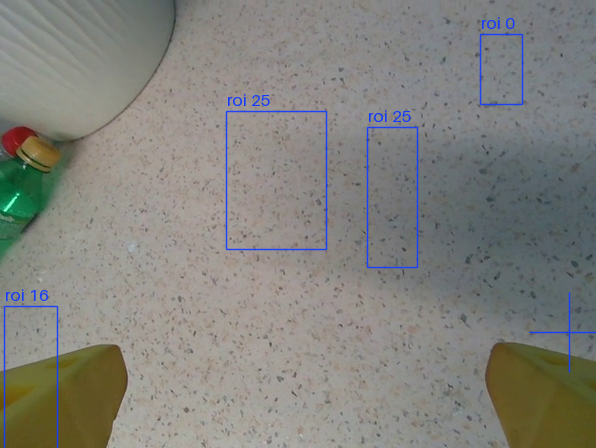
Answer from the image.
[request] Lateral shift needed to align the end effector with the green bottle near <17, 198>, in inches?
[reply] left: 10.5 inches
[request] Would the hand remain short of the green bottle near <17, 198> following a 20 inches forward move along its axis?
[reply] no
